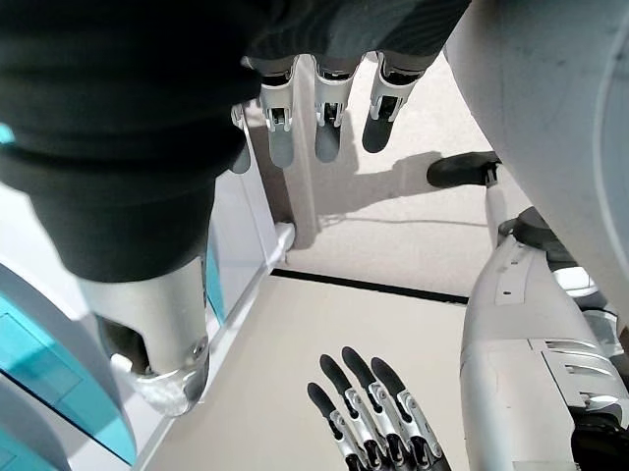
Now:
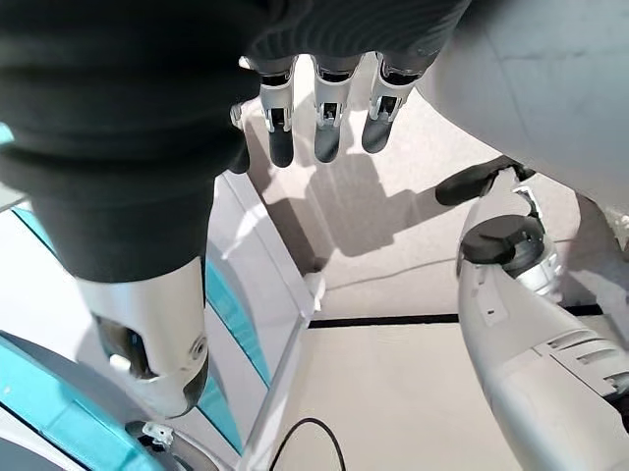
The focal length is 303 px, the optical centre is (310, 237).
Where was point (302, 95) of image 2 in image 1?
hidden
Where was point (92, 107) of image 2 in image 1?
on the gripper
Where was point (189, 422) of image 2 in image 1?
hidden
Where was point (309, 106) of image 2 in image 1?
hidden
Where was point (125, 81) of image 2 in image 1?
on the gripper
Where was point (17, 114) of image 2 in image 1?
on the gripper
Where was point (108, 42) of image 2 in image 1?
on the gripper
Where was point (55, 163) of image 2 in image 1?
on the gripper
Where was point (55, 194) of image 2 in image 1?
on the gripper
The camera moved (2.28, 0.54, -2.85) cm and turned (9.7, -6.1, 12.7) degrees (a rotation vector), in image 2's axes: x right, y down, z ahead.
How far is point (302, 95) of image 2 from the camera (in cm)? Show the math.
Match in image 1: hidden, so can't triangulate
Depth ≈ 73.8 cm
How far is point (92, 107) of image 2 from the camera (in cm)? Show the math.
Match in image 1: it moves with the camera, so can't triangulate
Depth ≈ 4.5 cm
